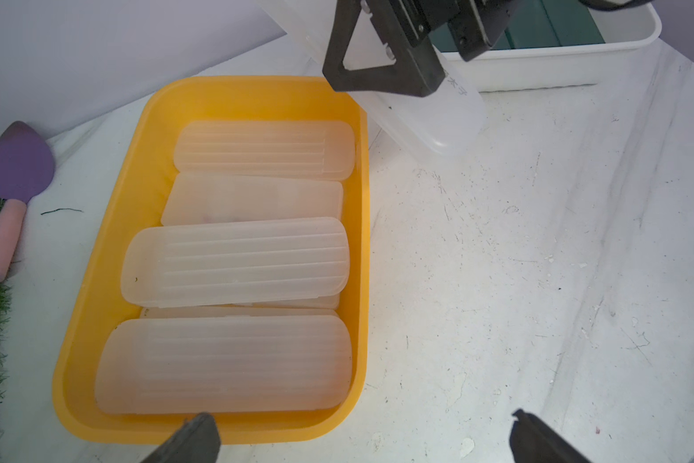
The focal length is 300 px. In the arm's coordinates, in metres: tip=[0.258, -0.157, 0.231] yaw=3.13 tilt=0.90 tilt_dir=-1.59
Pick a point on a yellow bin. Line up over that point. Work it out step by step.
Yellow bin: at (245, 96)
Going straight down, the gripper lands at: (370, 415)
Error right in the image: about -0.150 m
Error up in the image: about 0.332 m
Image right, in the arm's axes = (cos(yaw), sin(yaw)) = (cos(3.13), sin(3.13)) = (-1.000, 0.012)
Image up, in the arm's axes = (-sin(yaw), cos(yaw)) = (-0.012, -1.000)
Move = error right * image right + error up * image up = -0.150 * (-1.000, 0.012) + 0.332 * (-0.012, -1.000) = (0.146, -0.334) m
Target = tip + move = (0.258, -0.157) + (0.146, -0.334) = (0.404, -0.491) m
Distance to move = sqrt(0.146^2 + (-0.334)^2) = 0.365 m
Already lined up (within 0.02 m)? 0.365 >= 0.02, so no
